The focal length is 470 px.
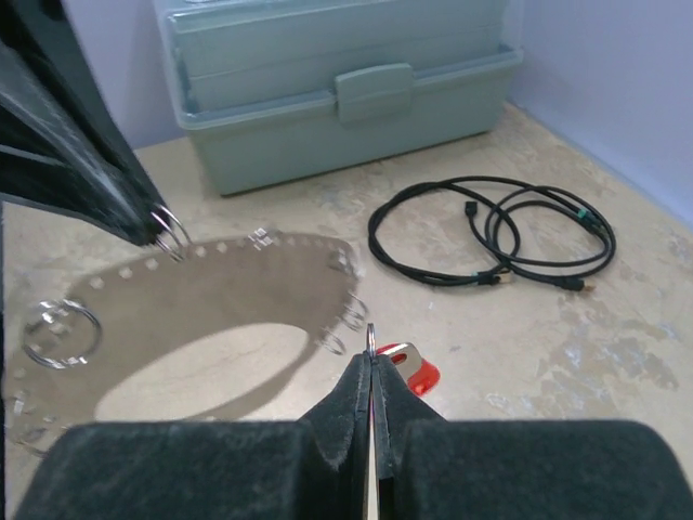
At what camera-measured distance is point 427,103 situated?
57.5 cm

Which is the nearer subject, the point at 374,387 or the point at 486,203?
the point at 374,387

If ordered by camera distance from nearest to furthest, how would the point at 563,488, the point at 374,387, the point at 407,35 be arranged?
the point at 563,488, the point at 374,387, the point at 407,35

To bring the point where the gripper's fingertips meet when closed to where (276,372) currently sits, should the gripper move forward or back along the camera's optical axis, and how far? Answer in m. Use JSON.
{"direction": "forward", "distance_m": 0.280}

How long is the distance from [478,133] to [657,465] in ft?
2.25

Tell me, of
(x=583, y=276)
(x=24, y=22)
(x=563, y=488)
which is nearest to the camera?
(x=563, y=488)

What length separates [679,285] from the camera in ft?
1.53

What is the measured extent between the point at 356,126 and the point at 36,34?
0.43 meters

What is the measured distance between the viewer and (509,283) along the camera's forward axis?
0.48 m

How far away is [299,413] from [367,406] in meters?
0.32

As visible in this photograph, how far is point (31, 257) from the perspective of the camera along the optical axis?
1.764 feet

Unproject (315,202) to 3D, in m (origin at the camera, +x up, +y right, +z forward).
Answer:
(0.070, -0.036, 0.577)

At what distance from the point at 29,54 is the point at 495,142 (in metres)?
0.59

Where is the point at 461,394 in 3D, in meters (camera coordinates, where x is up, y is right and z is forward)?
(-0.116, 0.100, 0.397)

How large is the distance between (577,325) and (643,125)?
30.9cm

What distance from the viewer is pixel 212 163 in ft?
1.78

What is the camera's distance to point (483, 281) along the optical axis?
470 millimetres

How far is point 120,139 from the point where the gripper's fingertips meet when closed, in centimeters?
11.6

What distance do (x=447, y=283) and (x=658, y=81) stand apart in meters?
0.36

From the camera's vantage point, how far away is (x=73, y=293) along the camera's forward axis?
1.636 ft

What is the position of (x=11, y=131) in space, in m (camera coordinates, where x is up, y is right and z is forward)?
(0.045, -0.117, 0.171)

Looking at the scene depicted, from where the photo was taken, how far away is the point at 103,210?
6.85 inches

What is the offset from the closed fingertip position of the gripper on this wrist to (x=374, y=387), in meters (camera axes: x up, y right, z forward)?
(-0.002, -0.002, -0.038)

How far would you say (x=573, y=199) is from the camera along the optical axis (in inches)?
22.21

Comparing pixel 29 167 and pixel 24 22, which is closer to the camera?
pixel 24 22

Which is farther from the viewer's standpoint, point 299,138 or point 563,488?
point 299,138

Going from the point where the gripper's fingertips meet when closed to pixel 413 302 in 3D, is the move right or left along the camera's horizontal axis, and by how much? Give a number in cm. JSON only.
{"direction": "right", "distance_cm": 5.9}
